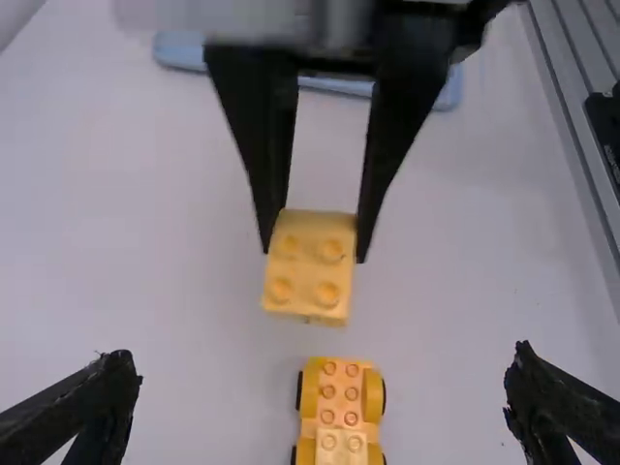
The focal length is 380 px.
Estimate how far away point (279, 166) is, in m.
0.148
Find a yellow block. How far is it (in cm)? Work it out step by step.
Location: (311, 257)
Endpoints: (303, 320), (317, 211)
Apparent size = √((317 − 303)² + (320 − 211)²) = 110 px
Real size ≈ 4.4 cm
Distance from the camera = focal length × real size ÷ apparent size = 380 × 4.4 ÷ 110 = 15.2 cm
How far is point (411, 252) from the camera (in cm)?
34.8
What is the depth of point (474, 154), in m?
0.418
